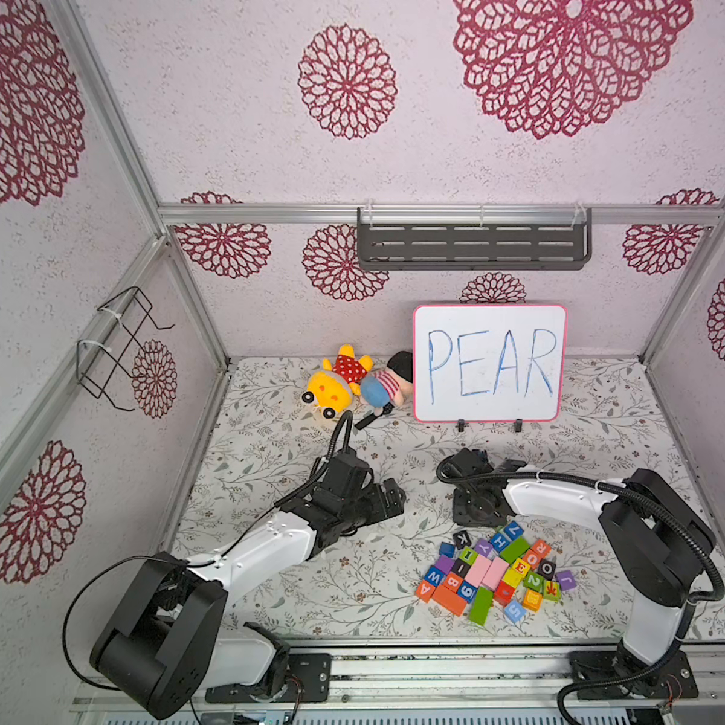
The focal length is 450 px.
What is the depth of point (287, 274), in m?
1.07
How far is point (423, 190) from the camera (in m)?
0.93
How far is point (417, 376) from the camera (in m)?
1.04
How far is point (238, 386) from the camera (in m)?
1.18
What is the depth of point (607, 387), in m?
1.18
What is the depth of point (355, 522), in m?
0.75
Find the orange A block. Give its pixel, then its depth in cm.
(424, 590), 83.6 cm
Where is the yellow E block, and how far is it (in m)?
(514, 576), 0.844 m
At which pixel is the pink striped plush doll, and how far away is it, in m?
(393, 383), 1.088 m
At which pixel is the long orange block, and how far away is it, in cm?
(446, 598), 83.4 cm
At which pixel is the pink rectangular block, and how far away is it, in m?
(486, 572), 0.858 m
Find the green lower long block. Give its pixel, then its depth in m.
(481, 605), 0.833 m
